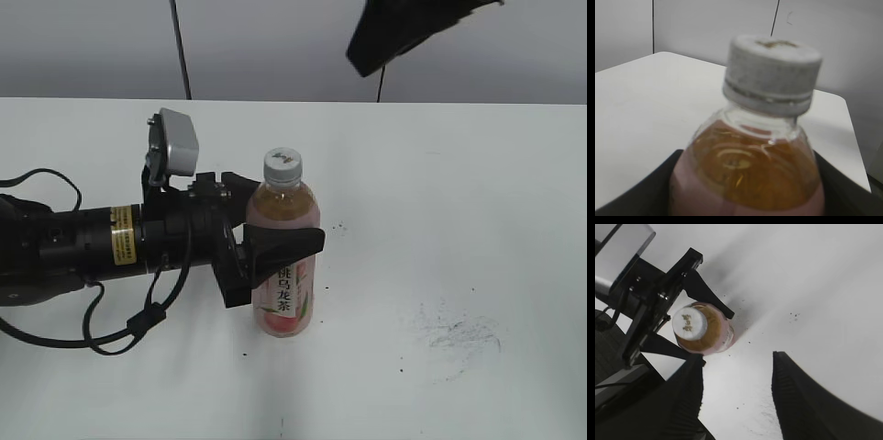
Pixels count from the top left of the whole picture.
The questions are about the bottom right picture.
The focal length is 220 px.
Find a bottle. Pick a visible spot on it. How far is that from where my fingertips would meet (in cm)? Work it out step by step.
Where the fingertips would meet: pixel (738, 369), depth ≈ 12.1 cm
Bottle: pixel (719, 337), depth ≈ 22.9 cm
Forward = object depth - fingertip depth = 22.9 - 12.1 = 10.8 cm
Right of the fingertips ≈ -2.1 cm
Down from the fingertips ≈ -1.1 cm
Distance = √(forward² + right² + down²) = √(10.8² + (-2.1)² + (-1.1)²) = 11.1 cm
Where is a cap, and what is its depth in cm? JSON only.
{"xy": [689, 322], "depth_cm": 19.7}
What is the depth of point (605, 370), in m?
1.284
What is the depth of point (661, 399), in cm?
7.6
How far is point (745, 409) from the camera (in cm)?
39.5
